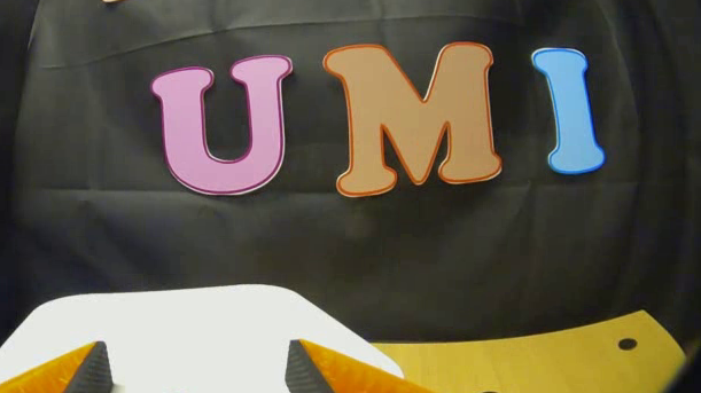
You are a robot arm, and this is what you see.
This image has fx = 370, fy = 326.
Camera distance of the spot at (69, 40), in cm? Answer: 61.7 cm.
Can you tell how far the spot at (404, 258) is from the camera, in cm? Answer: 67.6 cm.
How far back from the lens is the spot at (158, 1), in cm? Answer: 62.1 cm.
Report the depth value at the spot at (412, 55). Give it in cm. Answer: 62.9 cm.
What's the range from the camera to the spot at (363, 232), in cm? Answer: 66.4 cm.
